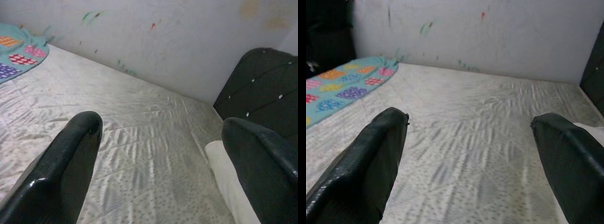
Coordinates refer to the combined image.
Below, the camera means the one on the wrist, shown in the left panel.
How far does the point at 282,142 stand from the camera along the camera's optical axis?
70 mm

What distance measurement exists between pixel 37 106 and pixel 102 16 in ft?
2.778

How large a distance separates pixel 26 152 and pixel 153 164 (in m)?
0.390

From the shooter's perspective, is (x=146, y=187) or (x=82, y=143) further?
(x=146, y=187)

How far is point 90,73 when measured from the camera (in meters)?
1.140

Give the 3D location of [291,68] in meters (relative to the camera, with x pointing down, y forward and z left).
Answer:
(-0.220, 0.958, -0.711)

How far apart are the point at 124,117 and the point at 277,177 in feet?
2.680

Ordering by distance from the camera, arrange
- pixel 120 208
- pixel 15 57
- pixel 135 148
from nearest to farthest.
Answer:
pixel 120 208
pixel 135 148
pixel 15 57

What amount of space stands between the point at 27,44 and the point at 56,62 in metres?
0.225

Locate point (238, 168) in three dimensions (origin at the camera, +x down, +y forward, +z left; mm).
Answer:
(25, 87, -40)

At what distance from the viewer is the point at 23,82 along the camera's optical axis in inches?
31.09

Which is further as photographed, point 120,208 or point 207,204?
point 207,204

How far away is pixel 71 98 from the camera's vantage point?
2.709 feet

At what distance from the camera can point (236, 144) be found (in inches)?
3.52

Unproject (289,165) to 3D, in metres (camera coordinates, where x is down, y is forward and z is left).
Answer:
(0.017, 0.061, -0.044)

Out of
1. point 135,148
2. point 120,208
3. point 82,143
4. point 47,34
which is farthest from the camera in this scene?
point 47,34

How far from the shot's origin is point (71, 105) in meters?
0.780

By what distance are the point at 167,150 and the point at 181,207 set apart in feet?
0.825

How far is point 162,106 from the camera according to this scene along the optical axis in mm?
1142

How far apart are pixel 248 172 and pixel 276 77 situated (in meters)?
1.152

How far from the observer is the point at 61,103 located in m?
0.764

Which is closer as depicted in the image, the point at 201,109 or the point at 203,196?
the point at 203,196

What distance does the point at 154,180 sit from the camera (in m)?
0.605
